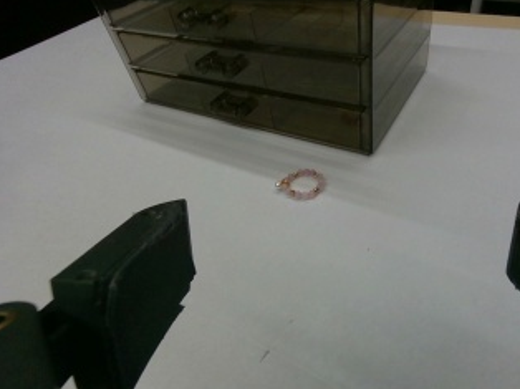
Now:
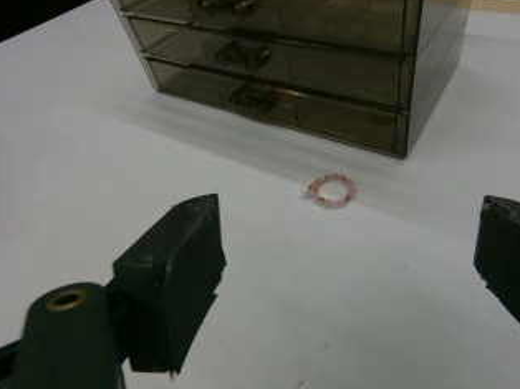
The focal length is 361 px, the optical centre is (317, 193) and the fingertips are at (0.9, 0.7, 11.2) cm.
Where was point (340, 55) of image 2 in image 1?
[307, 60]
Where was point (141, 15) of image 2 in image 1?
[129, 30]
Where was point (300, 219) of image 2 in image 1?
[272, 210]
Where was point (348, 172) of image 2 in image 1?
[319, 167]
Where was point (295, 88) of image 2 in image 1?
[270, 92]
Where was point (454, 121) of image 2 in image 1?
[420, 122]
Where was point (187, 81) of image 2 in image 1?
[173, 91]
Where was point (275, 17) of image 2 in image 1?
[248, 26]
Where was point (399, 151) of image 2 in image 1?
[367, 148]
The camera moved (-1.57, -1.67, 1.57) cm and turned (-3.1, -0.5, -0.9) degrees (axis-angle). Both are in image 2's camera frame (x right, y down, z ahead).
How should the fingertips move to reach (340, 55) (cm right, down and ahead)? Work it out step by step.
In image 1: (307, 60)
Lens distortion: small
Corrected for the turn = (307, 60) rotated by (3.1, 0.5, 0.9) degrees = (312, 37)
Parallax in x = 312 − 340 = -28 px
Pixels from centre = 312 − 317 = -5 px
Depth = (focal length × move right − pixels from centre × move ahead) / parallax = (361 × (-1.57) − (-5) × 1.57) / (-28) = (-566.77 − (-7.85)) / (-28) = -558.92 / (-28) = 20.0 cm
Right of the camera = (x − centre x) × depth / focal length = (340 − 317) × 20.0 / 361 = 1.3 cm
Down from the camera = (y − centre y) × depth / focal length = (55 − 193) × 20.0 / 361 = -7.6 cm
Offset = (right, down, depth) − fingertips = (1.3, -7.6, 20.0) − (0.9, 0.7, 11.2) = (0.4, -8.3, 8.8) cm
Between the fingers? no
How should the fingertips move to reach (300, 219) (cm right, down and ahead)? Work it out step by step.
In image 1: (272, 210)
Lens distortion: small
Corrected for the turn = (272, 210) rotated by (3.1, 0.5, 0.9) degrees = (275, 190)
Parallax in y = 190 − 219 = -29 px
Pixels from centre = 190 − 193 = -3 px
Depth = (focal length × move down − pixels from centre × move ahead) / parallax = (361 × (-1.67) − (-3) × 1.57) / (-29) = (-602.87 − (-4.71)) / (-29) = -598.16 / (-29) = 20.6 cm
Right of the camera = (x − centre x) × depth / focal length = (300 − 317) × 20.6 / 361 = -1.0 cm
Down from the camera = (y − centre y) × depth / focal length = (219 − 193) × 20.6 / 361 = 1.5 cm
Offset = (right, down, depth) − fingertips = (-1.0, 1.5, 20.6) − (0.9, 0.7, 11.2) = (-1.9, 0.8, 9.4) cm
Between the fingers? no
